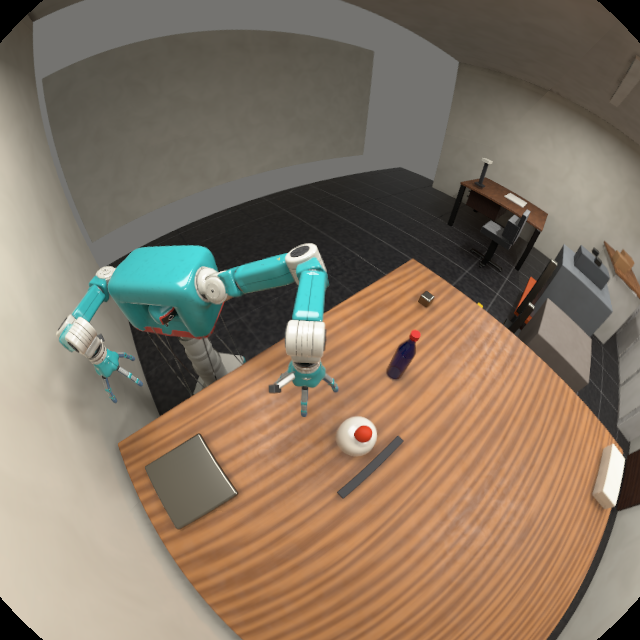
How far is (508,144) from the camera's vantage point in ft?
9.67

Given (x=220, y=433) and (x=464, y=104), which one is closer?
(x=220, y=433)

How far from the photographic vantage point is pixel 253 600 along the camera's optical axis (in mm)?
400

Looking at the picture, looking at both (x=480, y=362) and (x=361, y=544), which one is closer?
(x=361, y=544)

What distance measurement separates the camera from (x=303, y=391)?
1.815 ft

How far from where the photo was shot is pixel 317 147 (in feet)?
16.92

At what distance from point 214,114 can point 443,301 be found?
4.81 meters

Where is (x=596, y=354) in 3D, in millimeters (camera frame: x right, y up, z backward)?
(3839, -479, -2008)

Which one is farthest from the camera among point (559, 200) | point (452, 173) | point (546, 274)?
point (452, 173)

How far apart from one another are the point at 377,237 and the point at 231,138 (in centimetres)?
346.2

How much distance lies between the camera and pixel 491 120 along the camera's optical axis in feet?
9.52

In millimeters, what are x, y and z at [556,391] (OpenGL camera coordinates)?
(1195, -361, -859)

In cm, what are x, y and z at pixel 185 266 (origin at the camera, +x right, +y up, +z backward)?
(-44.7, 17.8, -75.4)

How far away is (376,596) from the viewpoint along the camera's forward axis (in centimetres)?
42.1

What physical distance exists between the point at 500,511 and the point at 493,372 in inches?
23.71

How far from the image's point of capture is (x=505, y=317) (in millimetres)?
2335

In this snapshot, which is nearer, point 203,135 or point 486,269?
point 486,269

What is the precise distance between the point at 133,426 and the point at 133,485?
0.53 m

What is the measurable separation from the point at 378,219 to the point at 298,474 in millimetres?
3514

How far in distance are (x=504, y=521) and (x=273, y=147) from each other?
20.092 ft

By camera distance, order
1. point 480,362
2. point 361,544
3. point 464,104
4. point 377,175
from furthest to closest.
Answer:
point 377,175
point 464,104
point 480,362
point 361,544

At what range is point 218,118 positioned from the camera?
3336 mm

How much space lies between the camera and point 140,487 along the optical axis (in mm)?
586
